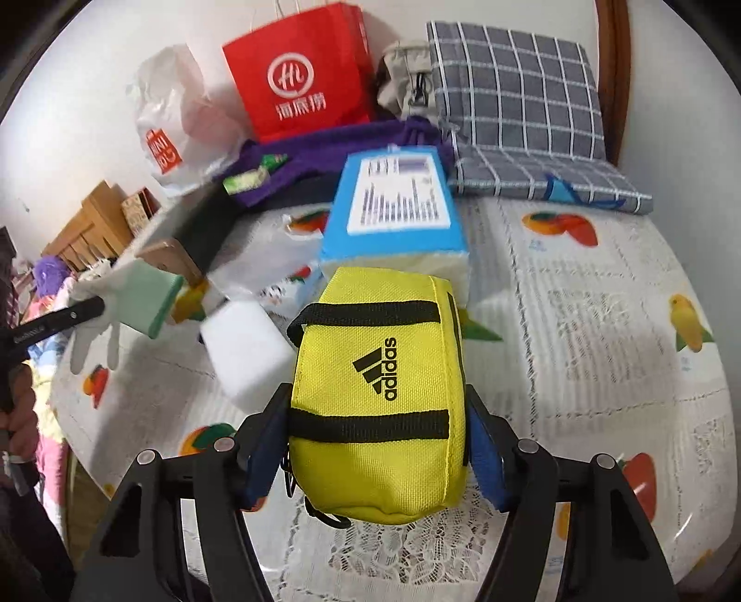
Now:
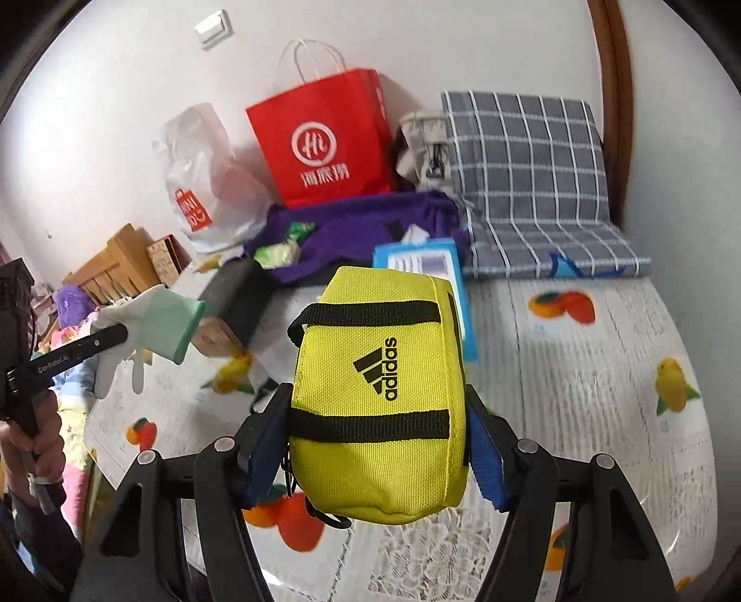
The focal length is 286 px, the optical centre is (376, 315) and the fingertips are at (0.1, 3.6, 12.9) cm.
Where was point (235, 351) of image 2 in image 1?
[192, 279]
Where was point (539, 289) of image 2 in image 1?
[533, 208]
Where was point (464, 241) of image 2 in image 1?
[449, 156]
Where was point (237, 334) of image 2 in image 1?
[196, 261]
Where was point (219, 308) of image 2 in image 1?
[177, 230]
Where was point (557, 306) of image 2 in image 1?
[555, 225]
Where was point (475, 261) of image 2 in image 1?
[460, 175]
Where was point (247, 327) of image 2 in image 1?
[206, 254]
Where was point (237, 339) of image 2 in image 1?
[195, 266]
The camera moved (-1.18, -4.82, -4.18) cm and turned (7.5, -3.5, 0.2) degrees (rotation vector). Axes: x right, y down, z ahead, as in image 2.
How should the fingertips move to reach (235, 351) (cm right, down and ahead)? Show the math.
In image 1: (192, 279)
Lens distortion: too large to triangulate
Depth ≈ 31.8 cm
Right of the camera ≈ -17.2 cm
Down from the camera ≈ 4.4 cm
Offset = (right, down, depth) - fingertips = (-17.2, 4.4, 31.8) - (0.1, 3.6, 12.9) = (-17.3, 0.8, 18.9) cm
Between the fingers? no
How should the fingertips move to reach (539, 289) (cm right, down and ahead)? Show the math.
In image 1: (533, 208)
Lens distortion: too large to triangulate
Depth ≈ 29.3 cm
Right of the camera ≈ 18.9 cm
Down from the camera ≈ -3.0 cm
Offset = (right, down, depth) - fingertips = (18.9, -3.0, 29.3) - (0.1, 3.6, 12.9) = (18.8, -6.6, 16.4) cm
Between the fingers? no
